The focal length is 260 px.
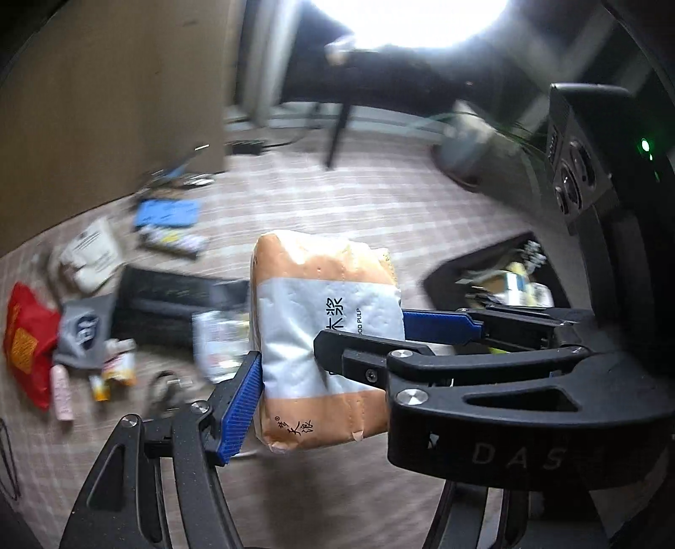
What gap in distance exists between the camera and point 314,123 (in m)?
0.392

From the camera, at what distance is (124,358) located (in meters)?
0.187

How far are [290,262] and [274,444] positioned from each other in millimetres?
86

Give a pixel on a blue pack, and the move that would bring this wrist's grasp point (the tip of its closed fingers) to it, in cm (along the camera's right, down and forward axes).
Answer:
(167, 213), offset (-20.6, -12.0, 13.3)

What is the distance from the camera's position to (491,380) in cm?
6.2

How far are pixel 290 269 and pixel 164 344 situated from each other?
0.597 feet

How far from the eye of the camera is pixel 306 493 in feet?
0.640

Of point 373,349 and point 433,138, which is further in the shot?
point 433,138

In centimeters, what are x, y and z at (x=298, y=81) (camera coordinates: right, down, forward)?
(-5.6, -31.1, 30.9)

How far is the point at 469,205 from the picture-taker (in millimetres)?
462

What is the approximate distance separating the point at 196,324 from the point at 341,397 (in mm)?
168

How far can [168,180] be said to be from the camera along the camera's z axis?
264 mm

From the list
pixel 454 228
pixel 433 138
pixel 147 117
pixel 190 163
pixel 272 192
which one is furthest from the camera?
pixel 433 138

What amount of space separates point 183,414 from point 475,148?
1.789 feet

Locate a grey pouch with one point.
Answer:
(85, 330)

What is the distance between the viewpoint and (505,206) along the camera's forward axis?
0.524m

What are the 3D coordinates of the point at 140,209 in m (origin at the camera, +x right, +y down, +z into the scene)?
(-0.245, -0.094, 0.250)

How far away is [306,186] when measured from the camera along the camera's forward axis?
353 millimetres

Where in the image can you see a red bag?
(28, 342)

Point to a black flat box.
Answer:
(169,300)

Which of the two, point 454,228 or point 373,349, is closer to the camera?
point 373,349
